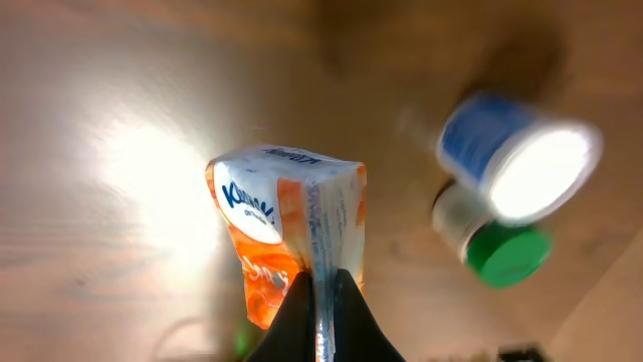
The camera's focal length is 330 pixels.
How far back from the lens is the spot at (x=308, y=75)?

I'd say 23.5 cm.

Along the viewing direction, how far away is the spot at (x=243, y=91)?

Approximately 23.0 cm.

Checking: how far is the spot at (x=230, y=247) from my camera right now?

It's roughly 30.0 cm from the lens.

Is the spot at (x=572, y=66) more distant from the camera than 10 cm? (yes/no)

yes

